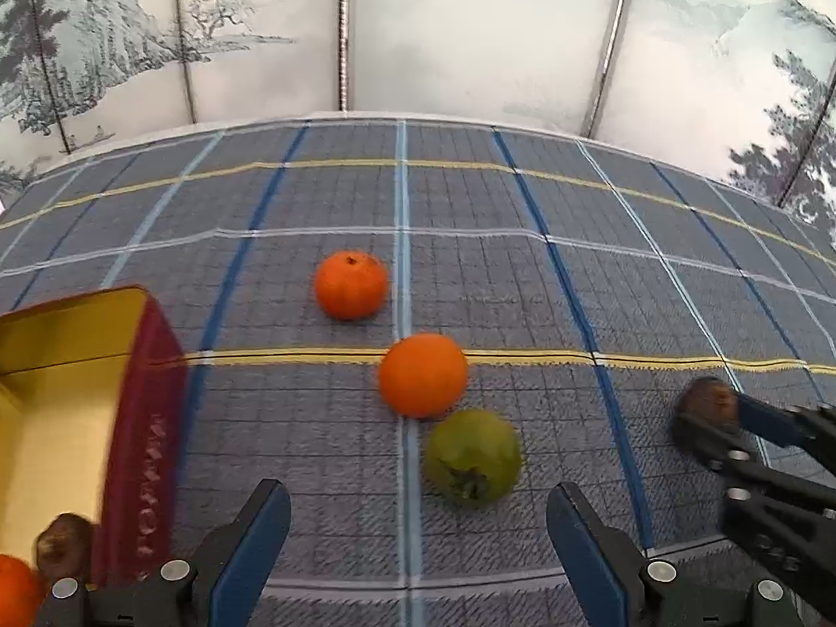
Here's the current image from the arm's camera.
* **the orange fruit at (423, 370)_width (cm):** 3.7
